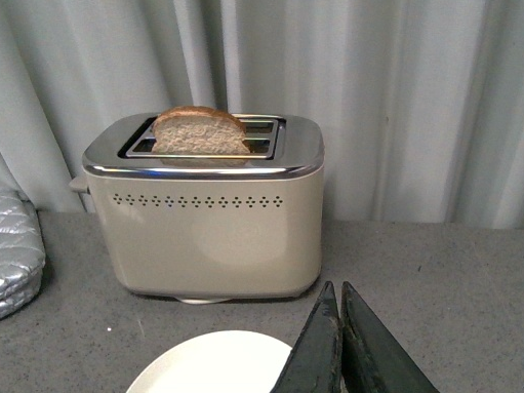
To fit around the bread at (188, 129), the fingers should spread 0.05 meters.
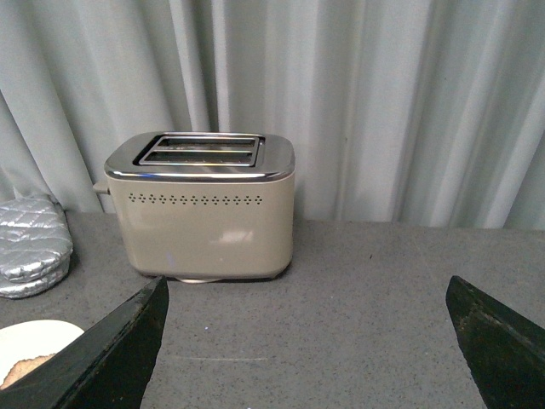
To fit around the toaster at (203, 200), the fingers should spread 0.24 meters.
